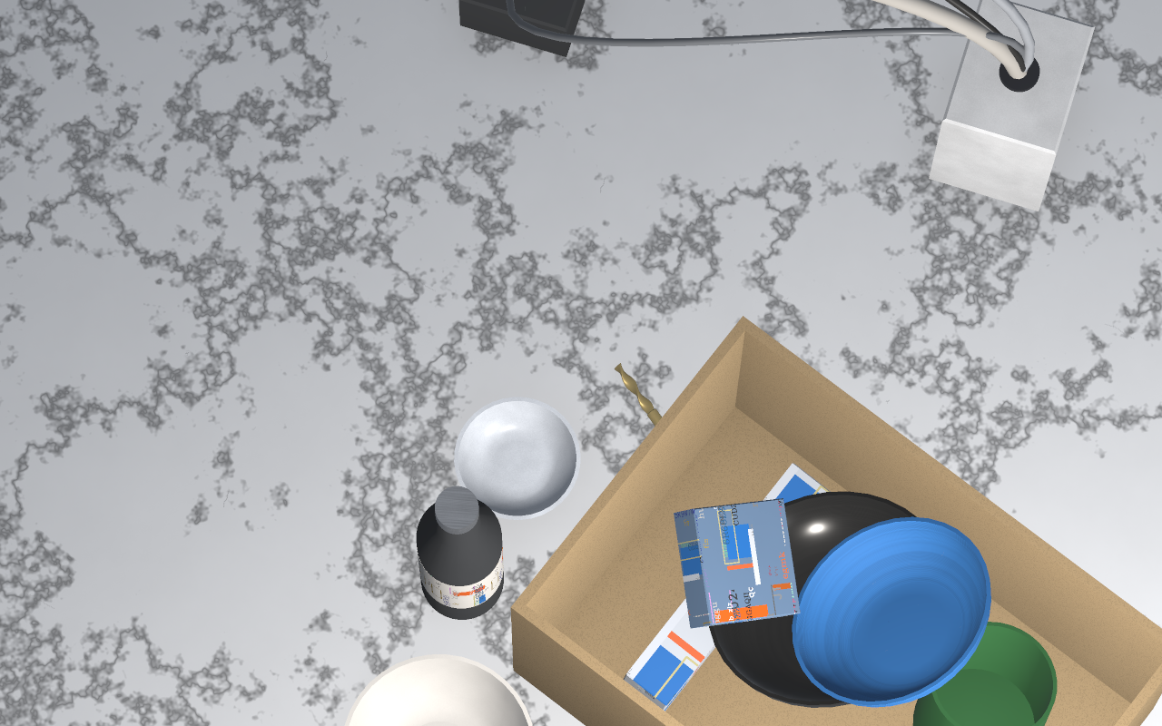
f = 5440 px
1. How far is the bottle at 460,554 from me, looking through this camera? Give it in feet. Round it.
around 12 feet
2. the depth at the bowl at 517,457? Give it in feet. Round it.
around 13 feet
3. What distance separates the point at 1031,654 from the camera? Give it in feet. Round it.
around 13 feet
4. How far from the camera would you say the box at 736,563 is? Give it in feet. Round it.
around 12 feet
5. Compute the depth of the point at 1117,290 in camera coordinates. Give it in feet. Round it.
around 13 feet
